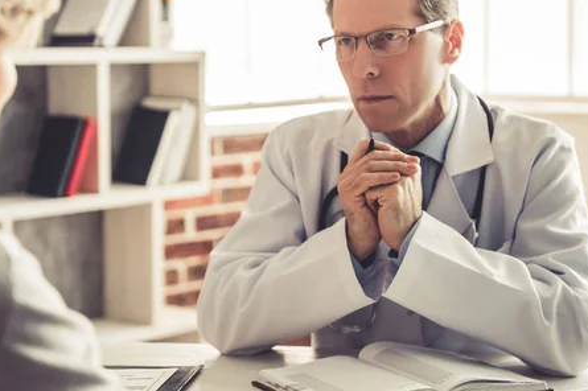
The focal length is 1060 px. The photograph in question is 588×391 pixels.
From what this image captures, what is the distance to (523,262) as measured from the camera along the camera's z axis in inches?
73.0

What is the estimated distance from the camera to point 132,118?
3.20m

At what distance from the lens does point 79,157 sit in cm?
291

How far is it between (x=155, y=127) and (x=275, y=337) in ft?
4.61

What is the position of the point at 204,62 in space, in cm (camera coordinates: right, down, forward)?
(-26, -39, 310)

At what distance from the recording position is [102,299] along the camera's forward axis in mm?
3343

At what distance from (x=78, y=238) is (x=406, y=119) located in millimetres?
1595

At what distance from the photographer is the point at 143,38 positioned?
304 centimetres

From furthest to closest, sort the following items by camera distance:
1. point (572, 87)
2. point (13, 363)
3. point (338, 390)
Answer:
point (572, 87) > point (338, 390) > point (13, 363)

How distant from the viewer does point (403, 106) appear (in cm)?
194

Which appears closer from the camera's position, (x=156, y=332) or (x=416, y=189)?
(x=416, y=189)

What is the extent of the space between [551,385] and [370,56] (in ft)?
2.17

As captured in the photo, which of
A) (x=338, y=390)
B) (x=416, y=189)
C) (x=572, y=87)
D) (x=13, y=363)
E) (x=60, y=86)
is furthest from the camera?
(x=572, y=87)

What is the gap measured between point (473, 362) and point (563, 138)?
549 millimetres

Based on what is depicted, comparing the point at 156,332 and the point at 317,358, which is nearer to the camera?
the point at 317,358

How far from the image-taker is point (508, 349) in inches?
68.3

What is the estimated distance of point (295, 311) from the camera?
181cm

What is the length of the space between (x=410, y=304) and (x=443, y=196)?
292 millimetres

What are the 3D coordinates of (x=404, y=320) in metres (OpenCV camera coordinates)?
(0.20, 0.22, 1.91)

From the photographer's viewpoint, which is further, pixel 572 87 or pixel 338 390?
pixel 572 87

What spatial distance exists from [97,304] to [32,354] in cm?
257

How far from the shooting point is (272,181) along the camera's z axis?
2.08 m

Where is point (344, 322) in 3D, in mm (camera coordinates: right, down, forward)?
(91, 232, 1937)
